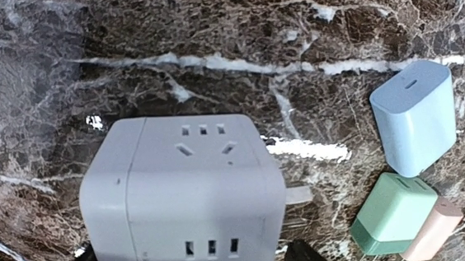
To line up the gripper with the marble, which way, right or left, should the gripper be moved in the camera's view?
Left
After a quarter turn clockwise of the image, which of the marble or the white socket block seen at (183, 192) lies closer to the left edge?
The white socket block
If a torch held at the camera lights two identical objects, which ends up lit more weakly, the marble or the white socket block seen at (183, 192)?
The marble
If a robot misplaced the marble onto the white socket block seen at (183, 192)'s location, which direction in the image fixes it, left or right?
Left
